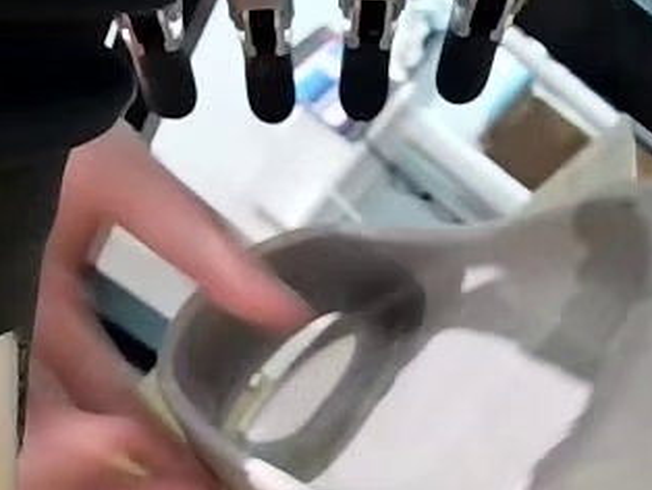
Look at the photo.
Identify the one closer to the camera: pixel [189, 449] or pixel [642, 243]. Answer: pixel [642, 243]
Tell me the distance from the viewpoint to pixel [169, 482]. (in mm) Answer: 169
What's the camera's distance to pixel [574, 470] (mm)? Answer: 114
Along the viewing direction, how far away is pixel [607, 401] (mm)? Answer: 117
How far is pixel [489, 57] to pixel [607, 401] (mm)? Answer: 82
Give the depth of pixel [628, 279] relative to the camera. (in mm) Answer: 158
How far from pixel [574, 470] is pixel [628, 279] (mm)? Answer: 62
Give an estimate of the distance between pixel [169, 482] and pixel [642, 243]. (in mm) Answer: 128
